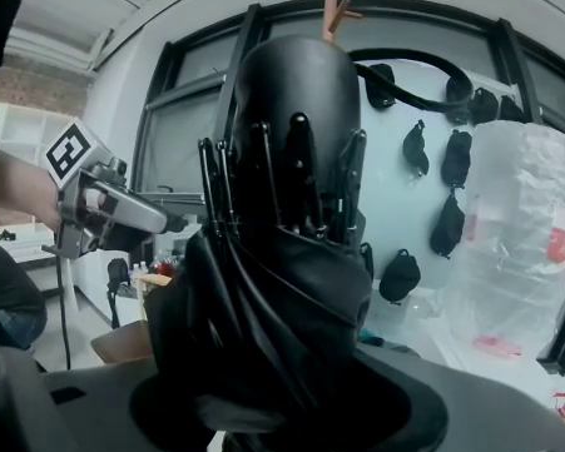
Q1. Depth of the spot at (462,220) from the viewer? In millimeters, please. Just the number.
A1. 619

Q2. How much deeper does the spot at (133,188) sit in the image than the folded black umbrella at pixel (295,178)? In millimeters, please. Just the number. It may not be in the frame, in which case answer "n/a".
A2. 1262

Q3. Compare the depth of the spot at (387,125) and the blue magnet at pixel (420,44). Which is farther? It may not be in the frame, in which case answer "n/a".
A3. n/a

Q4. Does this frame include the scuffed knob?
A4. no

